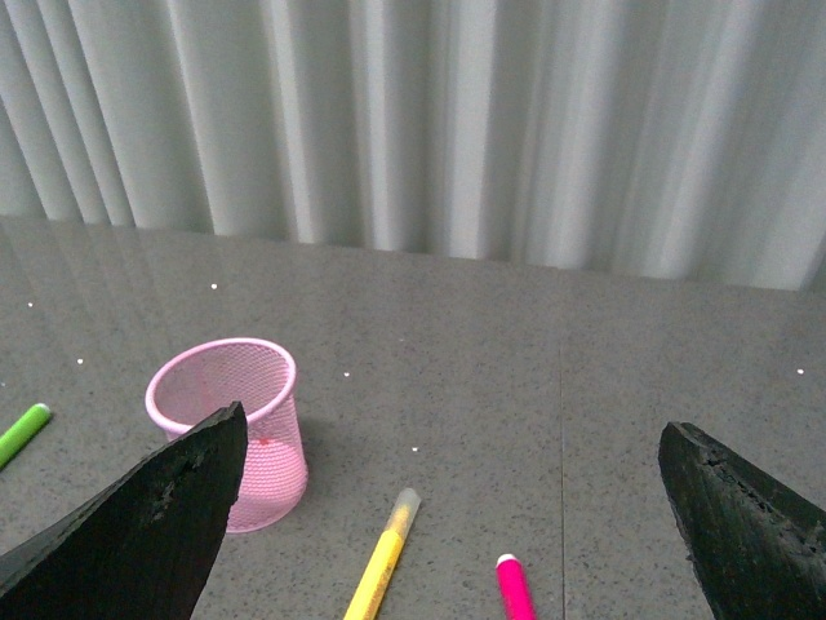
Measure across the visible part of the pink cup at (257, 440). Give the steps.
True span: about 12.4 cm
Edges: (194, 347), (297, 500)
Span in the image = sqrt((297 - 194)^2 + (500 - 347)^2) = 184 px
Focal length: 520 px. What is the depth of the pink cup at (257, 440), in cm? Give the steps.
Depth = focal length * true span / span in the image = 520 * 12.4 / 184 = 35.0 cm
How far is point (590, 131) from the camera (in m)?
0.583
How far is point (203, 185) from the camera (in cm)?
73.8
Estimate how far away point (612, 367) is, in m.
0.483
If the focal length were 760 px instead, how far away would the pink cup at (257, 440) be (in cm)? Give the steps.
Depth = focal length * true span / span in the image = 760 * 12.4 / 184 = 51.2 cm
